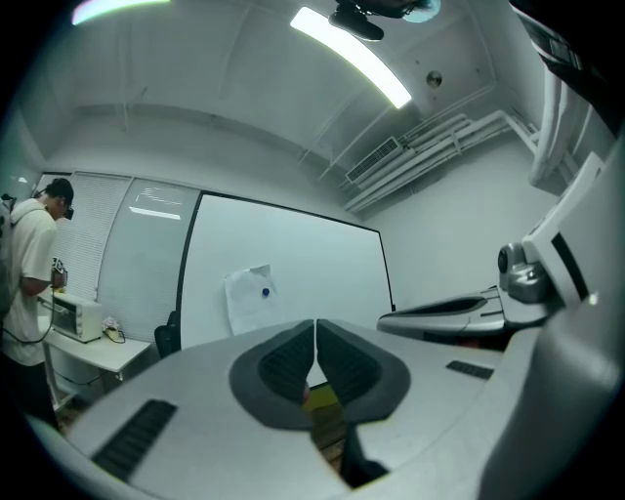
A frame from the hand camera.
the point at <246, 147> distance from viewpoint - 1.76 metres
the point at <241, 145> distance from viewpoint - 1.73 metres
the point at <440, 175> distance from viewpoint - 1.69 metres
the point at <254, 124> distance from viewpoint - 1.54 metres
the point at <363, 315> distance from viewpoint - 0.78 metres
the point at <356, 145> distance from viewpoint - 1.97 metres
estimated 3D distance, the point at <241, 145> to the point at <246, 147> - 0.08 metres
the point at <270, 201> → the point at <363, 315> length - 1.64 metres
